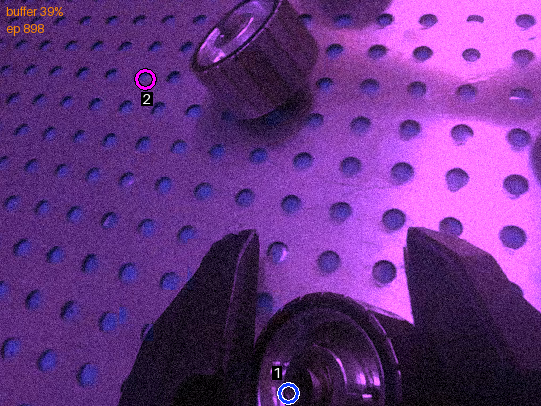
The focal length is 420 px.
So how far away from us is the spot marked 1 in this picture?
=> approx. 7.8 cm
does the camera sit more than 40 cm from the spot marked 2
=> no
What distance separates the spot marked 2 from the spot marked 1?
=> approx. 13.4 cm
